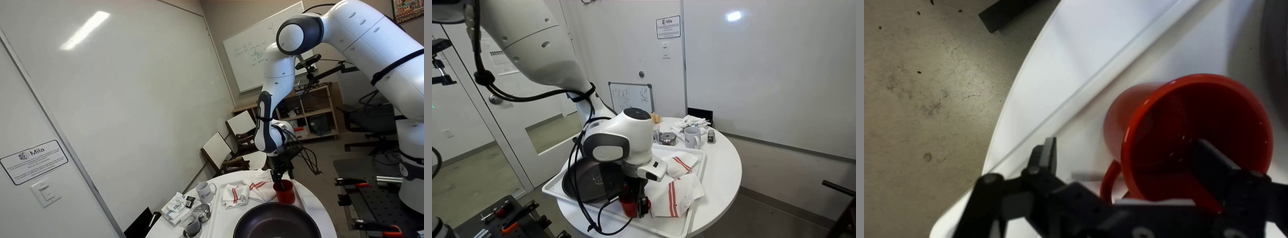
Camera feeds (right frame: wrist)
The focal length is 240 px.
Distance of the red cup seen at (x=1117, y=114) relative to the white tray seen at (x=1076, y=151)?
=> Approx. 58mm
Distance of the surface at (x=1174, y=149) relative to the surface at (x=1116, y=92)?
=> Approx. 73mm
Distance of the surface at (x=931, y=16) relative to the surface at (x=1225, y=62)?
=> Approx. 995mm
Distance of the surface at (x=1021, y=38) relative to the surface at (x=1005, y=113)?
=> Approx. 782mm
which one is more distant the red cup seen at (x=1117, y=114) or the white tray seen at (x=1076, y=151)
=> The white tray
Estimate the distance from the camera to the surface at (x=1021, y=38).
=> Approx. 927mm
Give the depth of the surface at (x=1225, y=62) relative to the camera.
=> Approx. 222mm
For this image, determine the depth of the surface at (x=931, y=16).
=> Approx. 889mm
